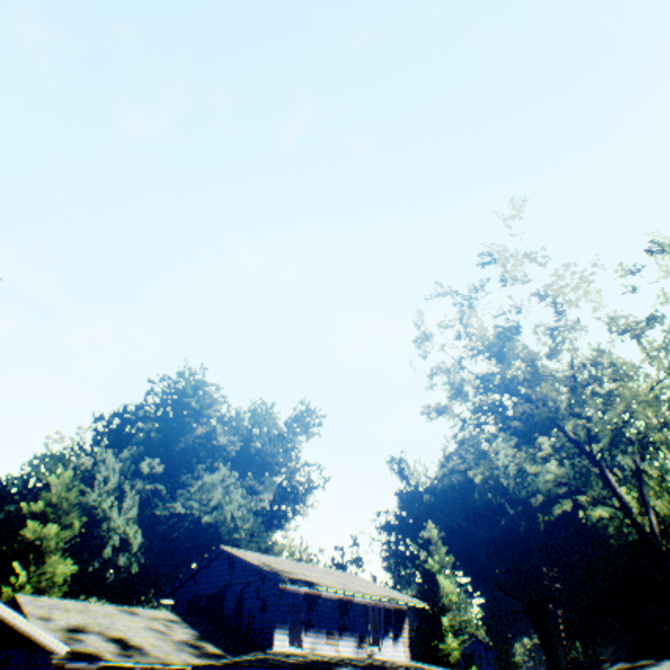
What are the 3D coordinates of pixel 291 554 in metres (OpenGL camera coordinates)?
(-5.41, -26.92, -66.05)

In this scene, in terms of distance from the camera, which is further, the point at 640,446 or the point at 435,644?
the point at 435,644

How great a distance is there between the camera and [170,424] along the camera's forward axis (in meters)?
50.0

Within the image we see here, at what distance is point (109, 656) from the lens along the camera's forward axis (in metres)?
19.9

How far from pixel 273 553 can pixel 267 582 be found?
1726 centimetres

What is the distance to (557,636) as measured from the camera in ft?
264

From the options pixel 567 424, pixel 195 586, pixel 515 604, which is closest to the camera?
pixel 567 424

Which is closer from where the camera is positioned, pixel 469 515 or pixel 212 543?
pixel 212 543

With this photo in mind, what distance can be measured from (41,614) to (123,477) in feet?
70.2

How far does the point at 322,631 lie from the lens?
28.1 metres

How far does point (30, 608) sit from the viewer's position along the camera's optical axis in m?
22.4

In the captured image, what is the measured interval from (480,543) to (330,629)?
156ft

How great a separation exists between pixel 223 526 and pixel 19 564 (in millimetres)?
13591

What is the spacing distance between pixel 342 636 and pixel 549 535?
51.6 m

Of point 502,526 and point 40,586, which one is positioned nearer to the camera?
point 40,586

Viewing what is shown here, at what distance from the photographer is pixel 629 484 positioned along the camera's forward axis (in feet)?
220

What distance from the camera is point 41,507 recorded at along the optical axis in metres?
35.2

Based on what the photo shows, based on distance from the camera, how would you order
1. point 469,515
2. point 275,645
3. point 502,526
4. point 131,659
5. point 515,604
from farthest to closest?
point 515,604, point 469,515, point 502,526, point 275,645, point 131,659

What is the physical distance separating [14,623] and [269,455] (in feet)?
123

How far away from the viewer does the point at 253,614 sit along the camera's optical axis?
2780cm

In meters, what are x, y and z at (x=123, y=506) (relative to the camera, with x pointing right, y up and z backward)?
(-16.69, -13.24, -41.59)

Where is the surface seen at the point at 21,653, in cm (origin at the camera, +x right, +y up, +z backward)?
(-834, -837, -1450)

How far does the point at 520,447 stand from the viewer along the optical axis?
30127 millimetres
